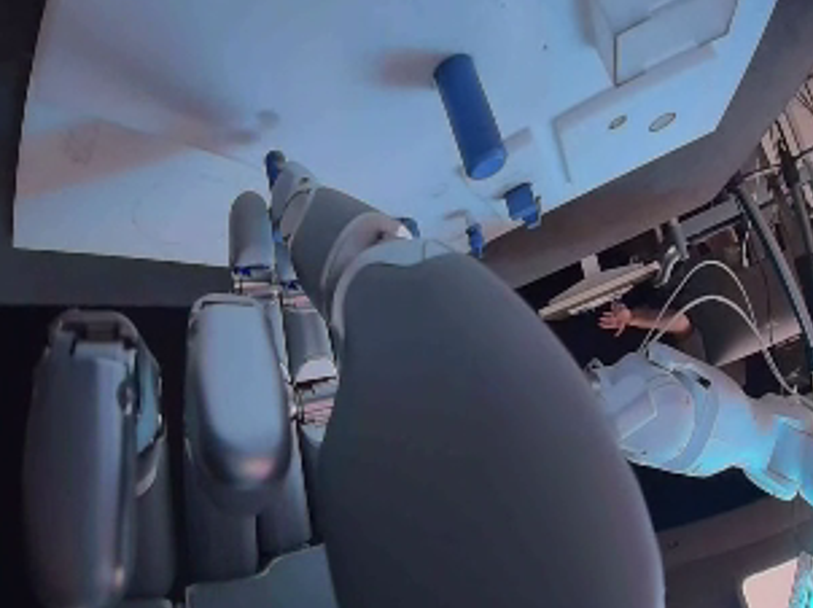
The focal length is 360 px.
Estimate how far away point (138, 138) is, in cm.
12.5
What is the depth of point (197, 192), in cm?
16.9
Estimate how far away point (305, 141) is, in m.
0.16
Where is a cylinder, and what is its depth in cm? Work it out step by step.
Location: (472, 119)
Edge pixels: (451, 58), (489, 173)
Size in pixels = sqrt((489 - 451)^2 + (173 - 58)^2) = 121 px
True size ≈ 4.1 cm
Depth = focal length * true size / size in pixels = 360 * 4.1 / 121 = 12.2 cm
